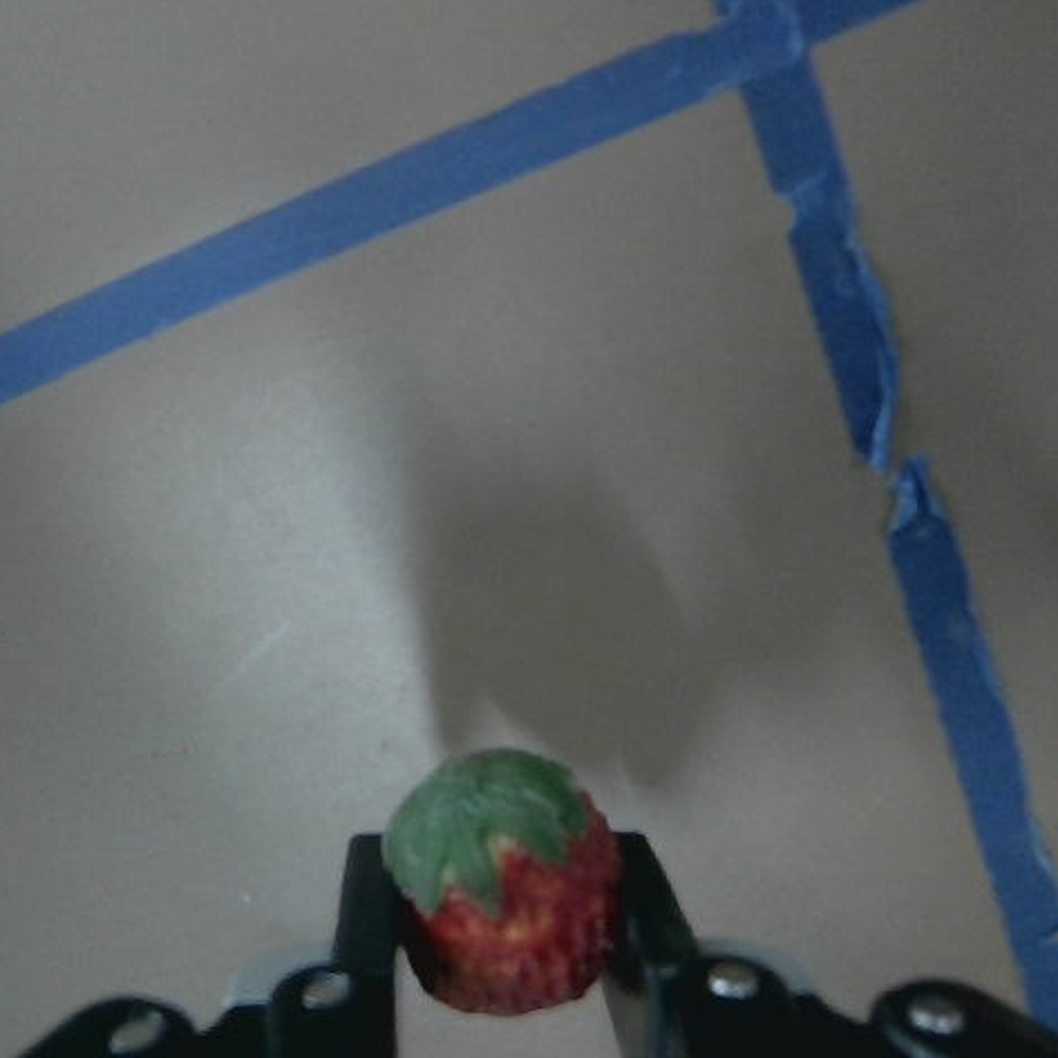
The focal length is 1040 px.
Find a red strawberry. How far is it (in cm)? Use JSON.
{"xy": [502, 855], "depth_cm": 12.5}
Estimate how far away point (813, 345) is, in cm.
15.0
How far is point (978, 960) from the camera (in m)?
0.172
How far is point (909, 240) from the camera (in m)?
0.144
